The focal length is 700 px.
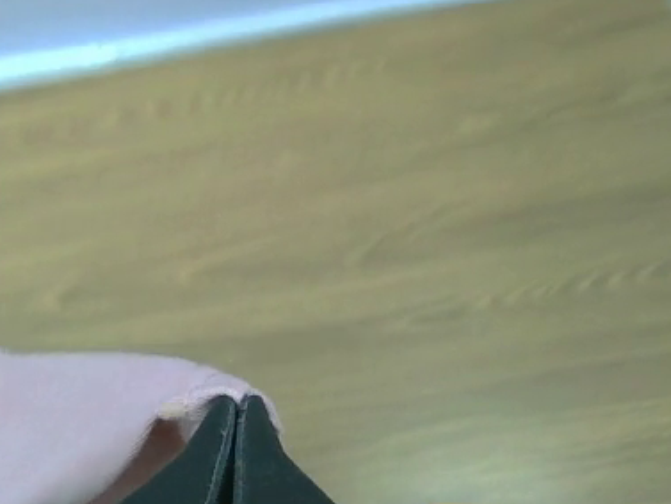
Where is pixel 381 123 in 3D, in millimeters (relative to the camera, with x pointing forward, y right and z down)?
(603, 37, -106)

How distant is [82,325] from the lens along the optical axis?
520mm

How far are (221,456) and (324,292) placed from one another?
16.64 inches

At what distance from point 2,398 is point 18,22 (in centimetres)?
35.4

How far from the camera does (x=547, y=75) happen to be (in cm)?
62.1

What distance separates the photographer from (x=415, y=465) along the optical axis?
462mm

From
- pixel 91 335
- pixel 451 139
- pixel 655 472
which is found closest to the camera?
pixel 655 472

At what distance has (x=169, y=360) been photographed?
1.593ft

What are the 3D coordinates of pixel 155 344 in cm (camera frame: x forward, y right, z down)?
(51.0, -13.5, 6.9)

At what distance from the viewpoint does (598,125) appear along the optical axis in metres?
0.594

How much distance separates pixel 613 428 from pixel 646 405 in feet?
0.096

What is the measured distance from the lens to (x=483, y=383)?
0.489 m

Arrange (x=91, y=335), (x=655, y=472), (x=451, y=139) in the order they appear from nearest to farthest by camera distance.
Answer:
(x=655, y=472) < (x=91, y=335) < (x=451, y=139)

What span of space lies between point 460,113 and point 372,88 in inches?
3.05

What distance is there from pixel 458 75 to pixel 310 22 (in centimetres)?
14.7

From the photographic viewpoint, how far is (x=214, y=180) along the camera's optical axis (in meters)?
0.581

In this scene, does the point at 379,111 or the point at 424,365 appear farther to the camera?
the point at 379,111

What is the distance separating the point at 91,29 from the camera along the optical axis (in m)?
0.649

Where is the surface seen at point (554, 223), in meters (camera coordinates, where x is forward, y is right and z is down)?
(0.551, 0.164, -0.020)

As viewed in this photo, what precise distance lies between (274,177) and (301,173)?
0.87 inches

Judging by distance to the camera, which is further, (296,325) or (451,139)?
(451,139)

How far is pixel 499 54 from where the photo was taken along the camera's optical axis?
636 millimetres
